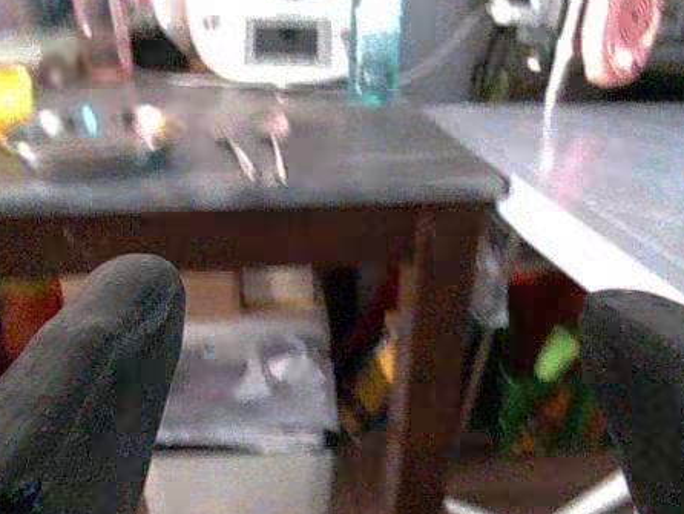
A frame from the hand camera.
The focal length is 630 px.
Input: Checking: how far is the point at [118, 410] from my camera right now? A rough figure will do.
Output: The depth is 7 centimeters.
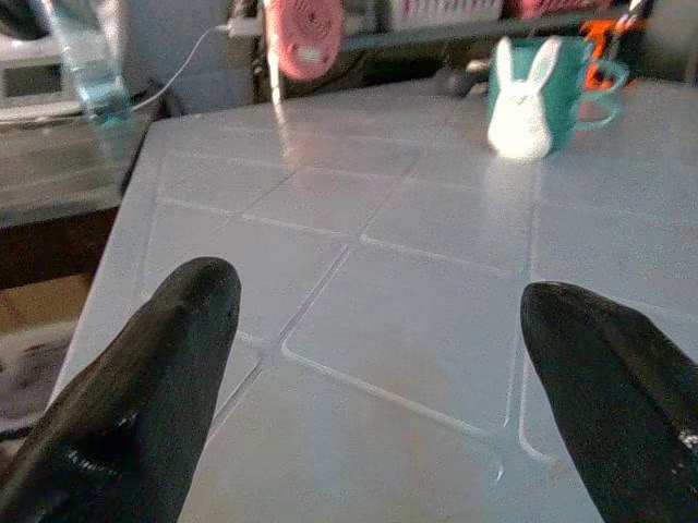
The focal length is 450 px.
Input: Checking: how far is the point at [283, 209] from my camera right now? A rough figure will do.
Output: The depth is 35 centimeters.
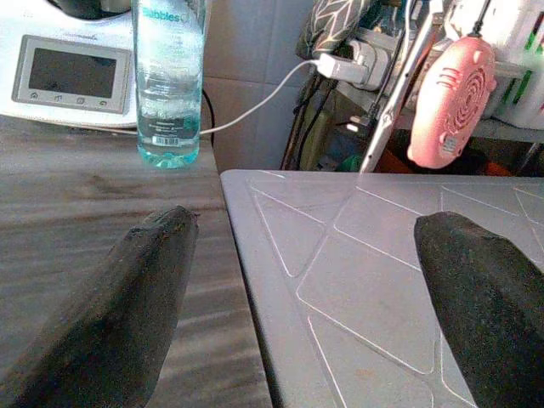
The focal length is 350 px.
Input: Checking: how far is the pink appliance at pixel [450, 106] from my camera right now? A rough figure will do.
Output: The depth is 36 centimeters.
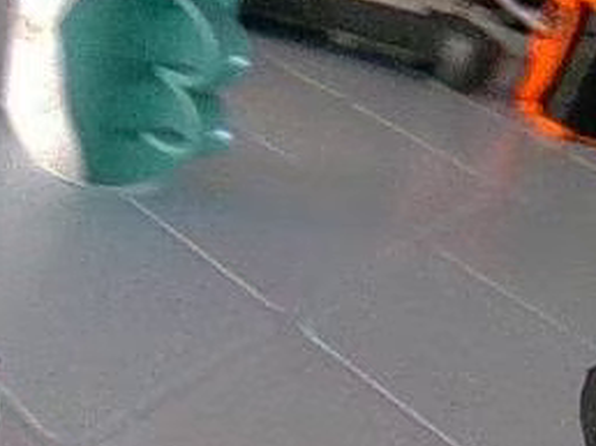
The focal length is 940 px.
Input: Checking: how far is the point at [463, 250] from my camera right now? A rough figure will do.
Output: The depth is 42 centimeters.
